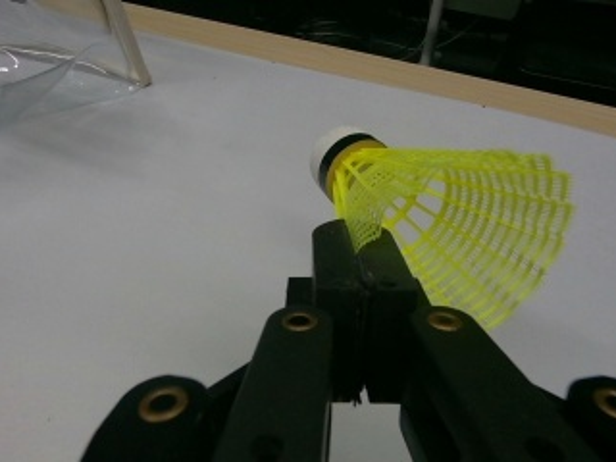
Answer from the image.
As far as I can tell, the spot at (513, 285) is 12.8 centimetres from the camera.
Between the spot at (56, 45) and the spot at (549, 41), the one more in the foreground is the spot at (56, 45).
Given the spot at (337, 85) and the spot at (49, 422), the farther one from the lens is the spot at (337, 85).
The distance from the camera to the spot at (72, 76) comes out to 38.9 centimetres.
The depth of the spot at (318, 29) is 183.0 centimetres.
The vector from the spot at (549, 41) to the spot at (337, 85) has a length of 76.5 centimetres.
